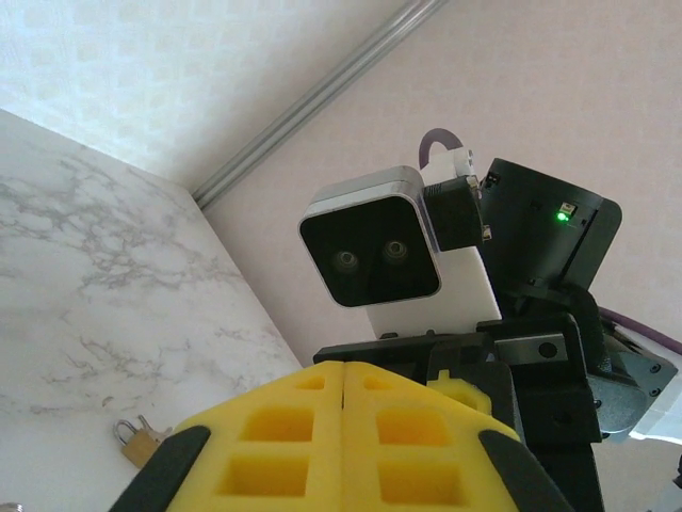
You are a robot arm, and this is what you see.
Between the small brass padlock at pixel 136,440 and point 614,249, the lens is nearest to the small brass padlock at pixel 136,440.
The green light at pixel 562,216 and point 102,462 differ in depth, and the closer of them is the green light at pixel 562,216.
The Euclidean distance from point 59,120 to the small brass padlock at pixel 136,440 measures 45 centimetres.
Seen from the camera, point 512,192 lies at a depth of 20 centimetres.
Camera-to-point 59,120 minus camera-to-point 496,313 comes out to 40 centimetres.
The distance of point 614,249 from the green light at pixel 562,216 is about 60 centimetres.
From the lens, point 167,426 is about 39 centimetres away.
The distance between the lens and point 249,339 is 64 centimetres.
